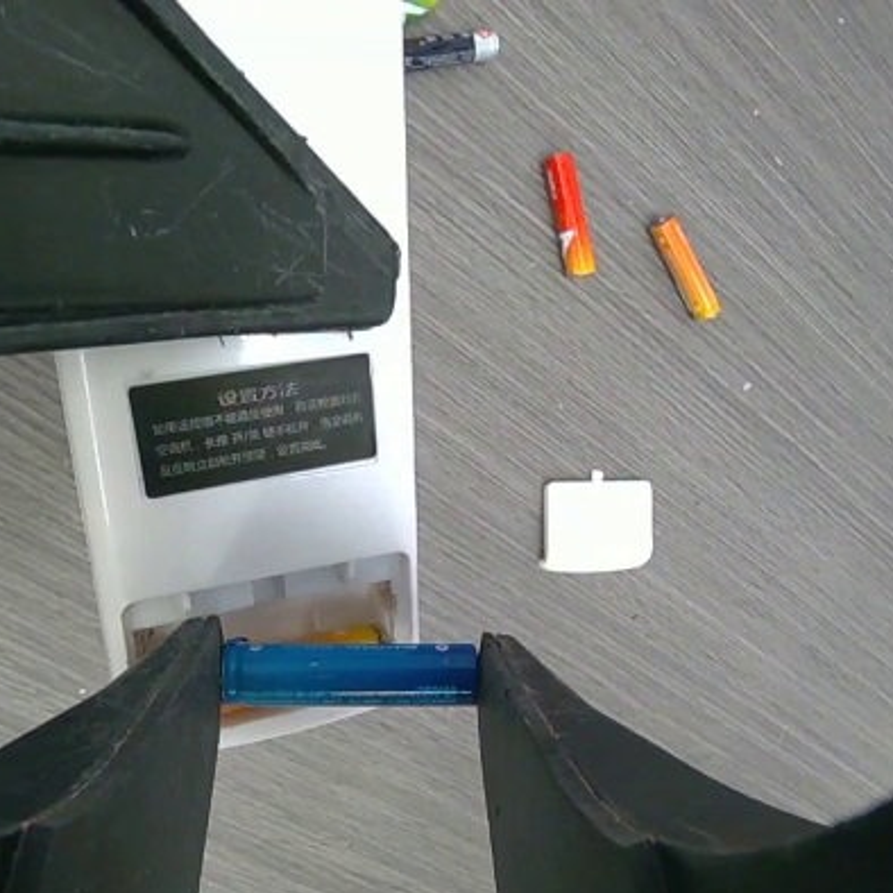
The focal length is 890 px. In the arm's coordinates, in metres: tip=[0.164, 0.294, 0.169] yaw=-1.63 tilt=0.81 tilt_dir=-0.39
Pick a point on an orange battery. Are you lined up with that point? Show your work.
Orange battery: at (560, 175)
Spot straight below the gripper: (349, 650)
Gap right in the picture ≈ 0.127 m
Gap up in the picture ≈ 0.129 m
Picture right, in the arm's axes = (cos(yaw), sin(yaw)) = (cos(-1.63), sin(-1.63)) = (-0.059, -0.998)
Picture up, in the arm's axes = (-sin(yaw), cos(yaw)) = (0.998, -0.059)
Move = gap right × picture right + gap up × picture up = 0.127 × (-0.059, -0.998) + 0.129 × (0.998, -0.059) = (0.121, -0.134) m
Goal = tip + move = (0.164, 0.294) + (0.121, -0.134) = (0.285, 0.160) m
Length of the move = √(0.121² + (-0.134)²) = 0.181 m
Lined up (within 0.02 m)? 0.181 ≥ 0.02, so no
